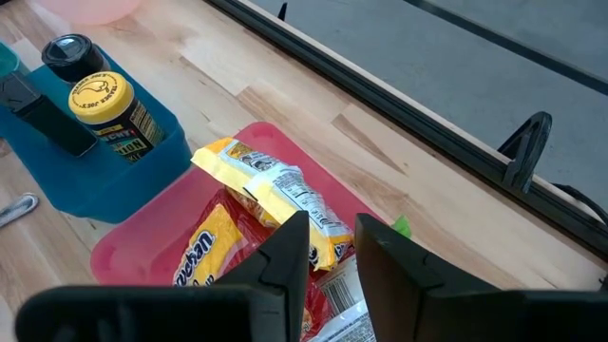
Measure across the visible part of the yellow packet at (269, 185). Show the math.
Real size ≈ 11.6 cm
Edge pixels: (218, 141), (344, 251)
Apparent size = sqrt((344 - 218)^2 + (251 - 141)^2) = 167 px
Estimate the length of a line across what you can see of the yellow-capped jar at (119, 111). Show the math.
Real size ≈ 4.7 cm
Edge pixels: (95, 133), (135, 98)
Apparent size = sqrt((135 - 95)^2 + (133 - 98)^2) = 53 px
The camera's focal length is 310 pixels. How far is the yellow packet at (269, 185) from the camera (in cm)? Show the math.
Distance from the camera = focal length * real size / apparent size = 310 * 11.6 / 167 = 21.5 cm
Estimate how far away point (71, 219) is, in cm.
32.3
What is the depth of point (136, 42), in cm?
44.3
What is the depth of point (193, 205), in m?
0.298
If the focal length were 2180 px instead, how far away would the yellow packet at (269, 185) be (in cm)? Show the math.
Distance from the camera = focal length * real size / apparent size = 2180 * 11.6 / 167 = 151.4 cm
